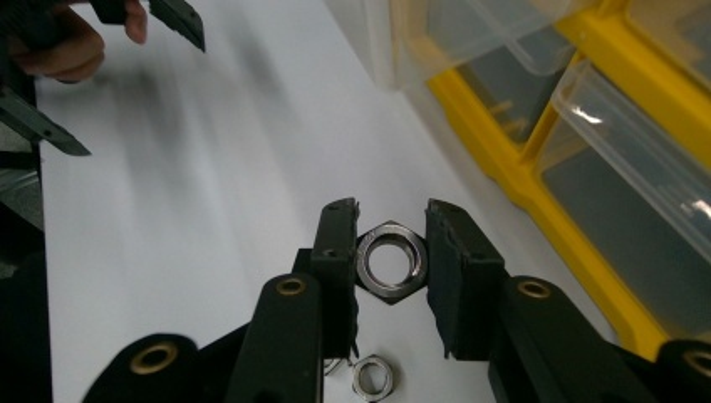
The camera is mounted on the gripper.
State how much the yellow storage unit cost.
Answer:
Can't tell from the photo.
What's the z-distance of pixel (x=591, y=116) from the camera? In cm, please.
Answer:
13.5
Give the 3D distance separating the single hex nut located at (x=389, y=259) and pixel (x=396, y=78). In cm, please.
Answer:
13.2
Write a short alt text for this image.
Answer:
Gripper holding a hex nut near yellow storage drawers
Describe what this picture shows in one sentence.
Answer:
A black two-jawed gripper holds a metal hex nut above a white surface, with another nut below it, a yellow organizer with clear drawers on the right, and a hand with another black gripper at the upper left.
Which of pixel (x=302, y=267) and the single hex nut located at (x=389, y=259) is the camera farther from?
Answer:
single hex nut located at (x=389, y=259)
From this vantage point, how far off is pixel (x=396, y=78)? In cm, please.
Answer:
11.4
